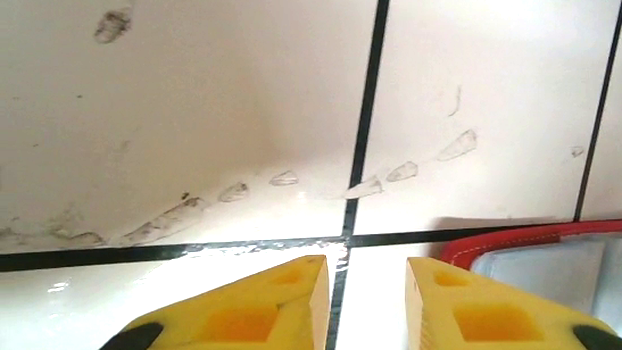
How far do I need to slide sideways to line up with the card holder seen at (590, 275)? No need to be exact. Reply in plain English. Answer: 87mm to the right, roughly.
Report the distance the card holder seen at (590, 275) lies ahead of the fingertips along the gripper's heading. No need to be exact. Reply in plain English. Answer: Looks like 58mm.
